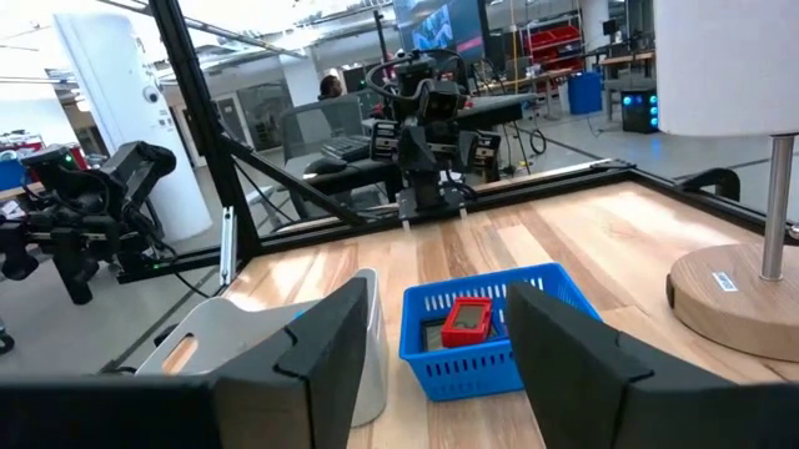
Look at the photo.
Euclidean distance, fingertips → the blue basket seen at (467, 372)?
~22.9cm
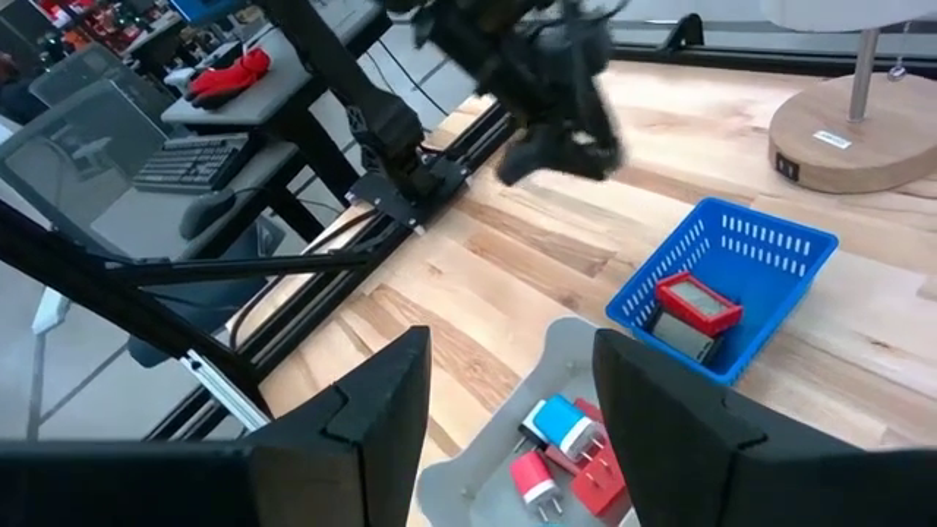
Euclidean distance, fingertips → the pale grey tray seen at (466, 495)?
~34.9cm
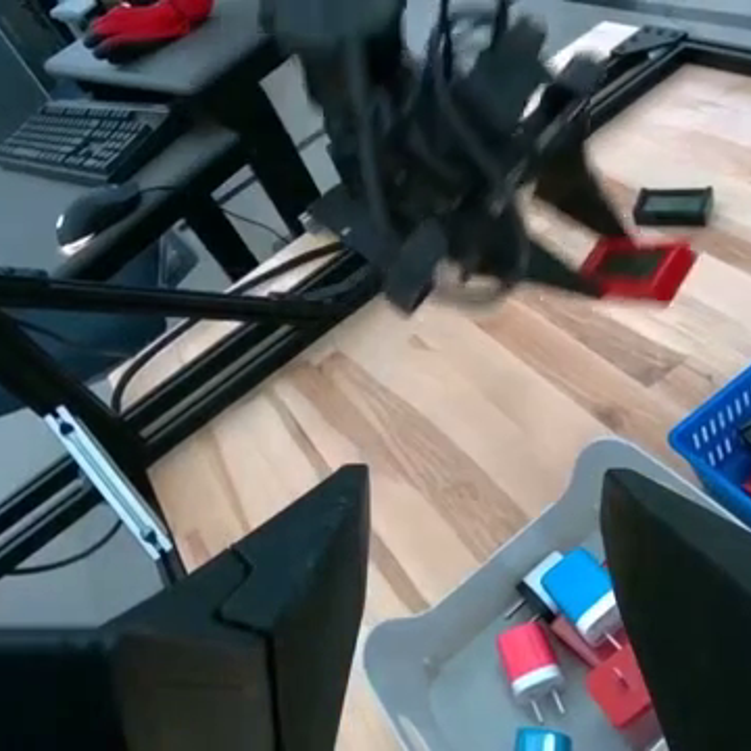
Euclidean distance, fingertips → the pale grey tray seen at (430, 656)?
~33.4cm
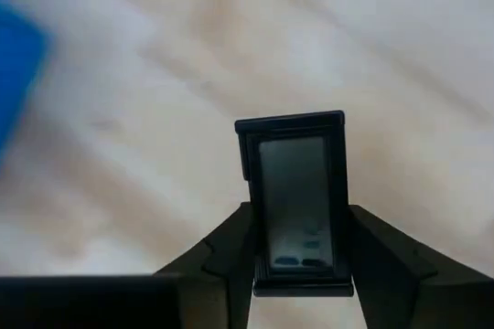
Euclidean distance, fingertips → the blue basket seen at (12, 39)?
~22.4cm
